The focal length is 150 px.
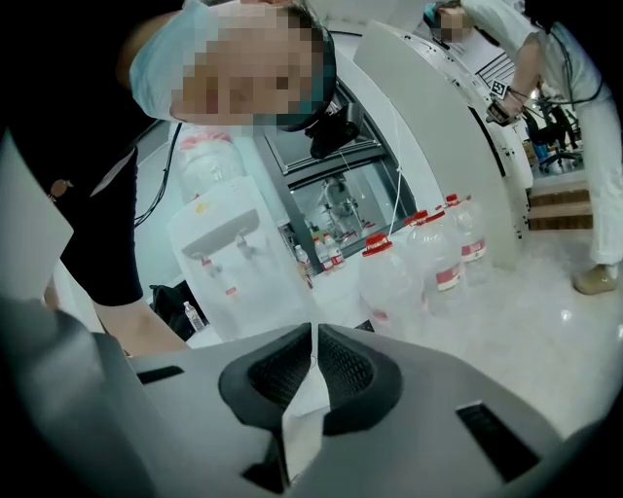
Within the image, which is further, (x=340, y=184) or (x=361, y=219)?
(x=361, y=219)

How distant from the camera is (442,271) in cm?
51.7

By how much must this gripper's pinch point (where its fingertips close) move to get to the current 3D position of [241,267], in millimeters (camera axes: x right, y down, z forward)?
(-194, -1, 282)

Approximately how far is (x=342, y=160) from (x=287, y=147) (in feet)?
1.546

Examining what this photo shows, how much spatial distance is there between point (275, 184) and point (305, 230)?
371 mm

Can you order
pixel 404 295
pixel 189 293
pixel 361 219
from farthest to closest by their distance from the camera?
1. pixel 361 219
2. pixel 189 293
3. pixel 404 295

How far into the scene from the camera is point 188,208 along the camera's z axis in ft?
1.085

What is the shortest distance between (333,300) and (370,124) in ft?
4.705

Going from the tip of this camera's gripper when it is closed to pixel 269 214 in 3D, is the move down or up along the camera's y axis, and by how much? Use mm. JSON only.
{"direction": "up", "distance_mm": 146}

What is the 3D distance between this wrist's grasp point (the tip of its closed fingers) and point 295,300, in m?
0.306

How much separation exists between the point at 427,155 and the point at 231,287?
1311 millimetres

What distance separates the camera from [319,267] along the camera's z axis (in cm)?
96.6

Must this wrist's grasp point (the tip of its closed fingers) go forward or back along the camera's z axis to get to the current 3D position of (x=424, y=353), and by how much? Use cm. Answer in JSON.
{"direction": "back", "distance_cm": 5.2}

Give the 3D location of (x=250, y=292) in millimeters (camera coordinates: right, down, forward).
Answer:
(-178, 122, 390)

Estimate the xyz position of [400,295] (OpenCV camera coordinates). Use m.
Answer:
(0.307, 0.161, 0.458)

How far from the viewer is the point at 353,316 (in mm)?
724

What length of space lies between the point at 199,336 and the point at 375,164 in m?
2.044

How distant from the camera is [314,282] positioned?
89.6 centimetres

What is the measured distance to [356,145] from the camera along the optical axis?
1.001 meters

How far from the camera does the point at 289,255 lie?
0.393 m

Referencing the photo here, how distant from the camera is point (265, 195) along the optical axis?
100.6 cm

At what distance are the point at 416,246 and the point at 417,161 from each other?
73.1 cm

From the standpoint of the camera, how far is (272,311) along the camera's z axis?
394mm

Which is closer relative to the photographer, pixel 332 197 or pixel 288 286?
pixel 288 286

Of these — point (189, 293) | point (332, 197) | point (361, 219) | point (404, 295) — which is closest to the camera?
point (404, 295)

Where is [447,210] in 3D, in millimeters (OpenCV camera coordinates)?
(760, -221, 643)
